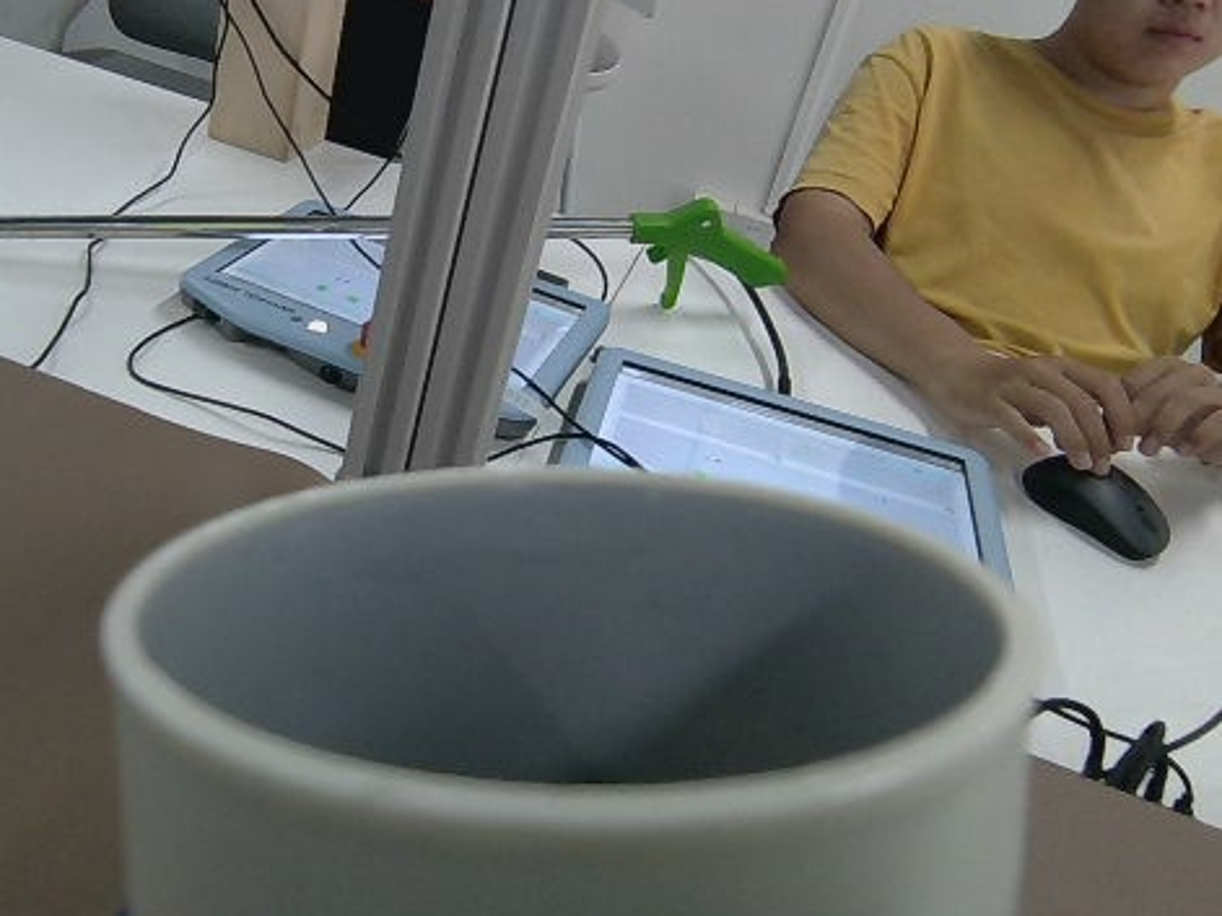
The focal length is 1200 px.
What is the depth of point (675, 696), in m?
0.160
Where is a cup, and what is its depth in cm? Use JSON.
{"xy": [553, 707], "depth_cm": 16.3}
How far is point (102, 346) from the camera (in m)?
0.872
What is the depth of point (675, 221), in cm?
102.7
